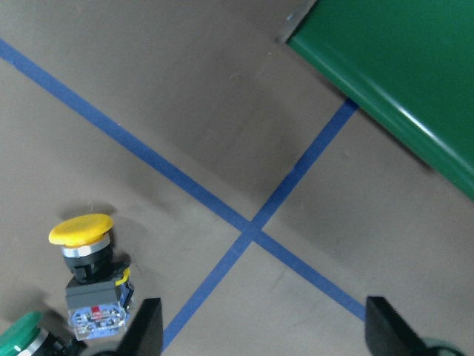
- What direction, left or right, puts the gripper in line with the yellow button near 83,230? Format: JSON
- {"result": "left"}
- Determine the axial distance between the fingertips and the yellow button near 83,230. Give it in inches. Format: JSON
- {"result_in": 2}
